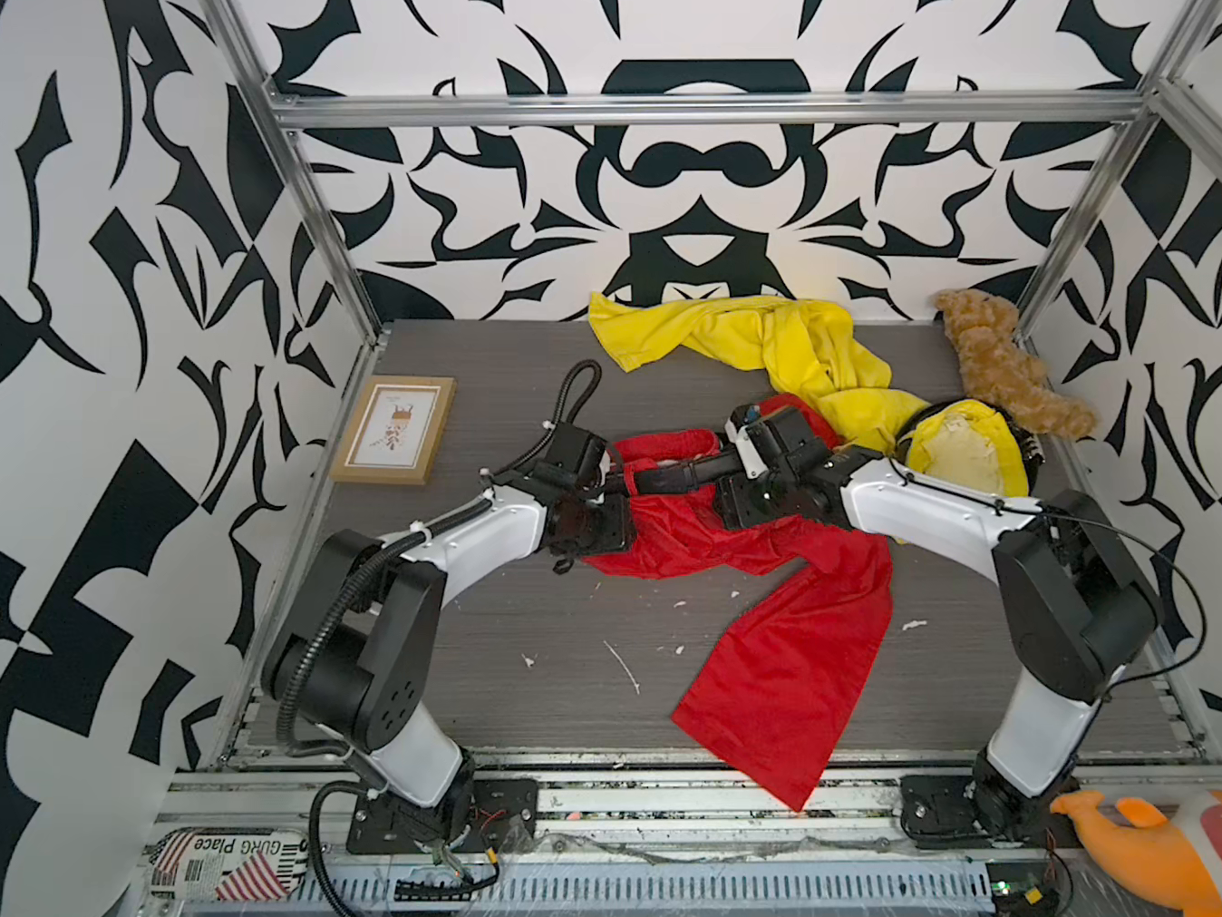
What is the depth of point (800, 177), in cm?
104.5
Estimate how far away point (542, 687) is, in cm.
85.2
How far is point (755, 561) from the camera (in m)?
0.911
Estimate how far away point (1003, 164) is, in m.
1.032
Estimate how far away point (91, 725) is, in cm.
66.4
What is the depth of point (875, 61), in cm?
91.0
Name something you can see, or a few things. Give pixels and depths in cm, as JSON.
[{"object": "black belt on yellow trousers", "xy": [1034, 462], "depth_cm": 101.9}, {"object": "red white printed box", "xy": [189, 865], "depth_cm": 69.7}, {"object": "brown teddy bear", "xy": [996, 365], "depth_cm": 106.9}, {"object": "wooden framed picture", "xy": [394, 433], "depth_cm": 106.6}, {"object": "white cable duct strip", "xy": [502, 883], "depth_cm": 71.5}, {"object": "small green circuit board", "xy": [1025, 895], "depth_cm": 71.9}]
